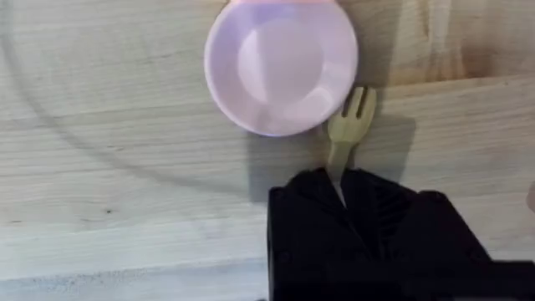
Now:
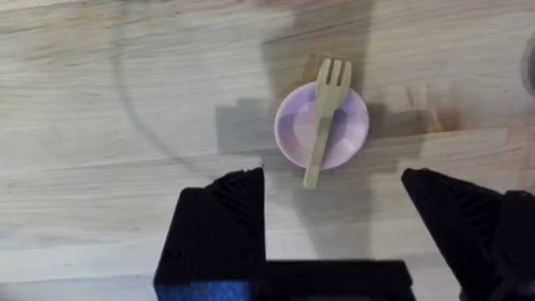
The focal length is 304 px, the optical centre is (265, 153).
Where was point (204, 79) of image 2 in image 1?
out of view
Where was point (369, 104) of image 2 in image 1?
[361, 29]
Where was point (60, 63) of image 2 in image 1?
out of view
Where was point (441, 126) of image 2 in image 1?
[465, 70]
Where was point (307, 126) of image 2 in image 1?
[261, 66]
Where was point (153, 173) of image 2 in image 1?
[21, 142]
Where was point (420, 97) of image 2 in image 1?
[440, 20]
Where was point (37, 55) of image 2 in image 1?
out of view
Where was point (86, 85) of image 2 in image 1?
out of view
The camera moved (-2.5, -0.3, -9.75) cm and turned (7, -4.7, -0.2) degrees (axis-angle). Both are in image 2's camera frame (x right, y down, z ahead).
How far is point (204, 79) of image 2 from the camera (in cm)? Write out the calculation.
In image 1: out of view, so can't triangulate
Depth by eye: about 25.6 cm
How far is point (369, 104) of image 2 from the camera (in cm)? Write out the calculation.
In image 1: (361, 29)
Lens distortion: small
Without the rotation = (361, 29) rotated by (-7, 4.7, 0.2) degrees = (385, 68)
Disparity in y = 68 - 104 = -36 px
Pixels from centre = 68 - 153 = -85 px
Depth = (focal length * move down - pixels from centre * move ahead) / disparity = (304 * (-0.3) - (-85) * (-9.75)) / (-36) = (-91.2 - 828.75) / (-36) = -919.95 / (-36) = 25.6 cm
